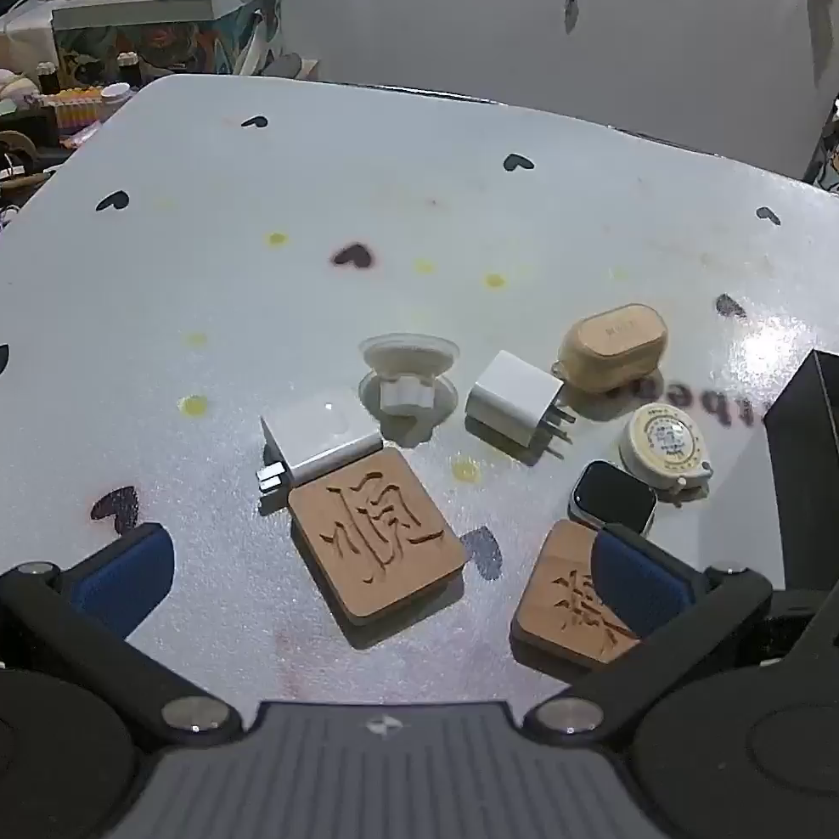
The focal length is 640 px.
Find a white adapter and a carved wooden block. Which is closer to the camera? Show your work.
White adapter: at (513, 396), depth ≈ 34.2 cm
Carved wooden block: at (372, 526), depth ≈ 30.1 cm
Compare the depths: 30.1 < 34.2
Closer: carved wooden block
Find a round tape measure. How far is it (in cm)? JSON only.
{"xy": [664, 450], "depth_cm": 33.5}
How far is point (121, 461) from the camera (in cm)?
33.7
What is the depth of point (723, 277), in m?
0.458
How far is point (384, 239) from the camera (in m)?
0.463
